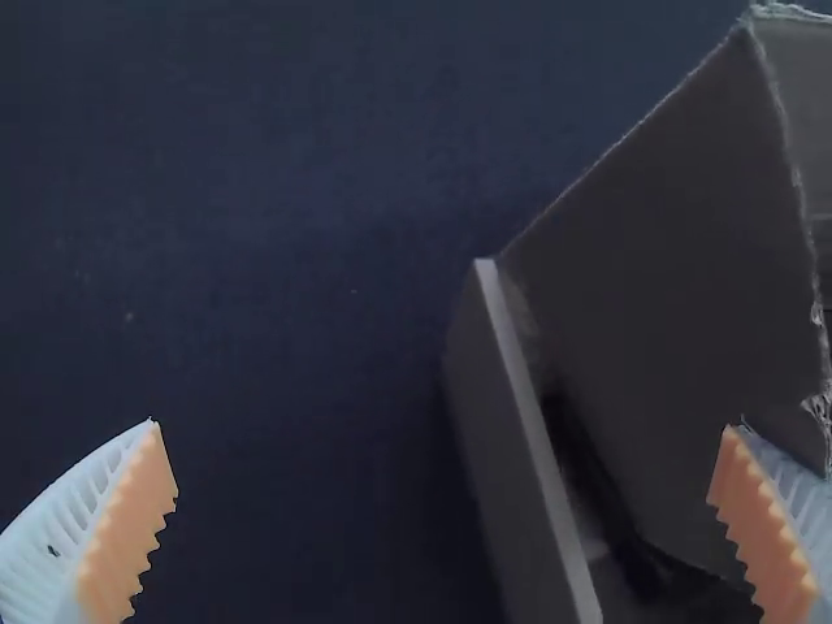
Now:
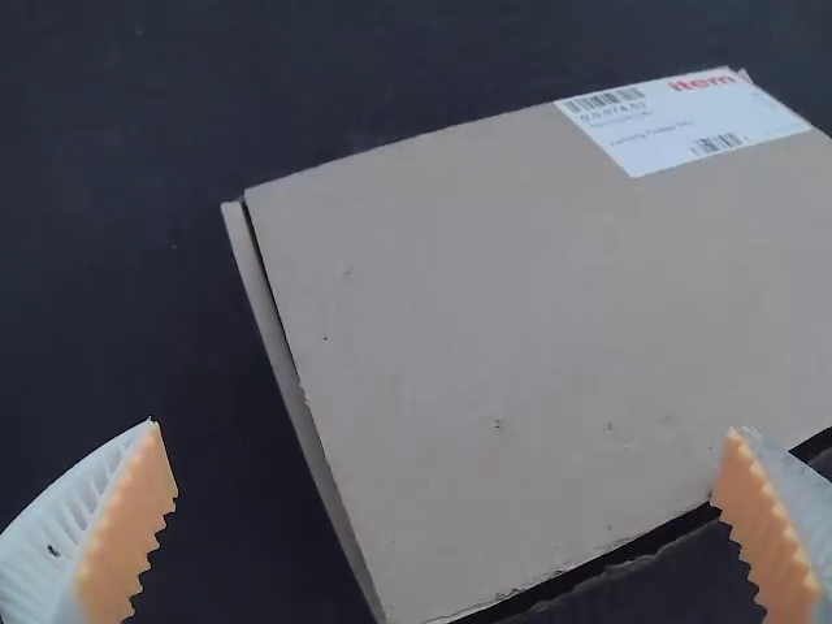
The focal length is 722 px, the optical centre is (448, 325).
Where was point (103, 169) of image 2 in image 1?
[279, 193]
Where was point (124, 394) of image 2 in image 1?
[273, 413]
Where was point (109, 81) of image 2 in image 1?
[292, 111]
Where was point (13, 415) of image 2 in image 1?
[137, 410]
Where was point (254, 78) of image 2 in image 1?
[441, 143]
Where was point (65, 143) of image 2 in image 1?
[239, 158]
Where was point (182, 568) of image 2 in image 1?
[305, 598]
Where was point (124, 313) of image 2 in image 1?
[286, 335]
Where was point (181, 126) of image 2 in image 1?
[366, 171]
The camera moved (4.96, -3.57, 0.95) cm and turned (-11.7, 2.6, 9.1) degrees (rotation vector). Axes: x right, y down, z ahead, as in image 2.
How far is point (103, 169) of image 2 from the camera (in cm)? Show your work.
In image 1: (279, 193)
Lens distortion: too large to triangulate
Depth by eye ≈ 26.9 cm
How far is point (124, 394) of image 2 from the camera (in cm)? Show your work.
In image 1: (273, 413)
Lens distortion: too large to triangulate
Depth by eye ≈ 24.9 cm
